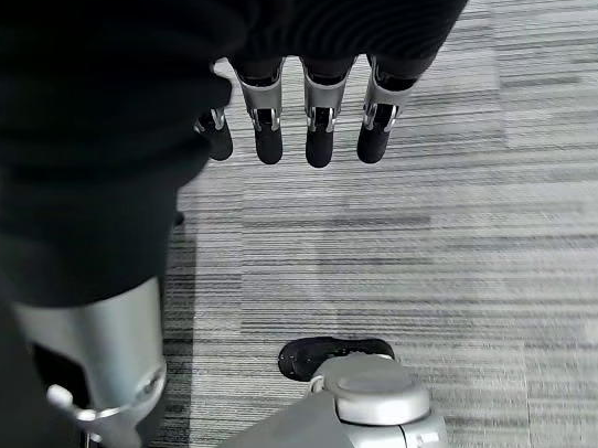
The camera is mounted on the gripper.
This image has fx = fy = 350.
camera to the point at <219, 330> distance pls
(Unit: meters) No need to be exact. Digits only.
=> 0.60
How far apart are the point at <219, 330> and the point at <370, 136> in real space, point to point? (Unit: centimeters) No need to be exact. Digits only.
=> 51
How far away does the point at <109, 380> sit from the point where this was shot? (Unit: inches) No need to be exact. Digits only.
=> 3
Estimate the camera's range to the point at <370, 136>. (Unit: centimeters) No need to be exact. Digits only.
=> 18
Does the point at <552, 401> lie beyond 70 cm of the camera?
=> no
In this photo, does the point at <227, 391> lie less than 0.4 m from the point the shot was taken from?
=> no
